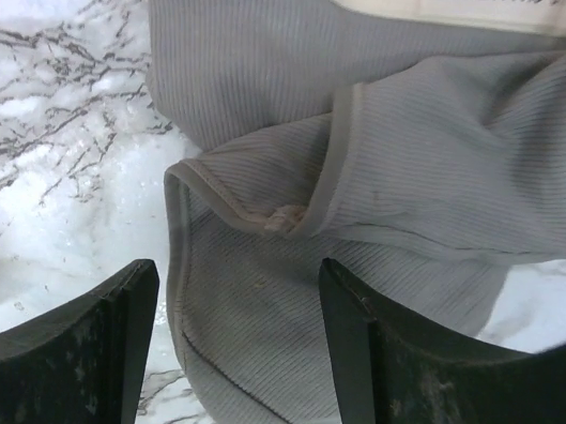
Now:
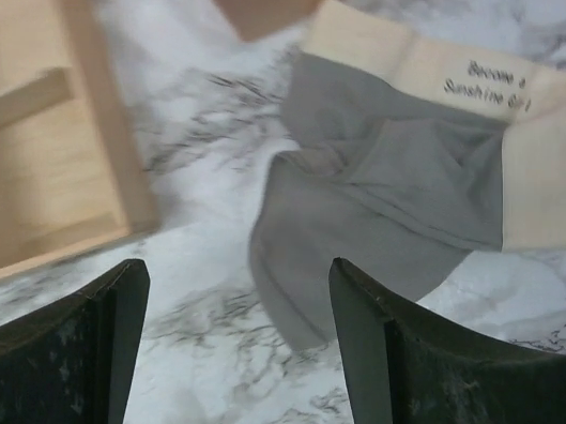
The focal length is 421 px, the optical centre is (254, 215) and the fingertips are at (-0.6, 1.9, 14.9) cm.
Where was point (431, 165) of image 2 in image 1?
[449, 148]
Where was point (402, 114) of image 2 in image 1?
[370, 55]
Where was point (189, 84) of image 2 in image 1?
out of view
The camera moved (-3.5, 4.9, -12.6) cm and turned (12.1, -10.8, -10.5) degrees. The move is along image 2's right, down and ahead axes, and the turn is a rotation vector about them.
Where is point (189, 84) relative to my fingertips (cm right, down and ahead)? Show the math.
In image 1: out of view, so can't triangulate
Depth ≈ 29.1 cm
Right of the camera = (x − centre x) × depth ÷ focal length = (189 − 254) × 29.1 ÷ 421 = -4.5 cm
Down from the camera = (y − centre y) × depth ÷ focal length = (84 − 215) × 29.1 ÷ 421 = -9.1 cm
From the fingertips = (right, down, depth) − fingertips = (-4.5, -9.1, 29.1) − (-0.6, 1.9, 14.9) = (-3.9, -11.0, 14.2) cm
Between the fingers? no
